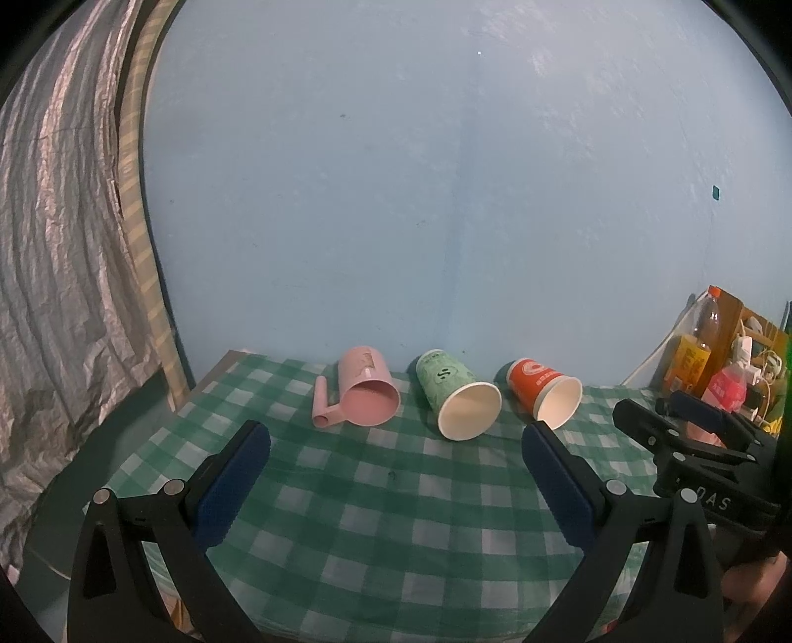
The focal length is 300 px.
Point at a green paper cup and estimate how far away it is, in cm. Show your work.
Position in the image: (458, 398)
Endpoints: (436, 418), (470, 370)
Size in pixels = sqrt((470 - 436)^2 + (418 - 370)^2) = 59 px
Physical size: about 7.1 cm
Distance = focal length * physical size / size in pixels = 300 * 7.1 / 59 = 36.1 cm
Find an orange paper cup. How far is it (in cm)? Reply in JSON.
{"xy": [545, 391], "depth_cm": 36.5}
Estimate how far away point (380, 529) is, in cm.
24.1
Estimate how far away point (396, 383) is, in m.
0.461
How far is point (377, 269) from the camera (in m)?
0.416
